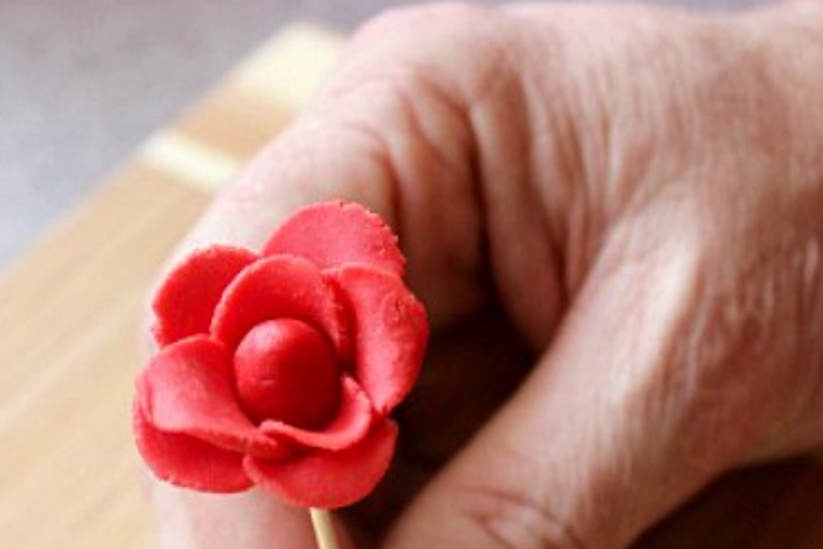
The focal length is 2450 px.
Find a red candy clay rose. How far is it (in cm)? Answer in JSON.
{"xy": [283, 361], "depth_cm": 29.5}
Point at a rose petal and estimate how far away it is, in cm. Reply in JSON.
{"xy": [330, 472], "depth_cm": 29.5}
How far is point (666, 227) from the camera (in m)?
0.403
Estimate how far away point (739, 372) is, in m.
0.400
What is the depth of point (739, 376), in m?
0.400
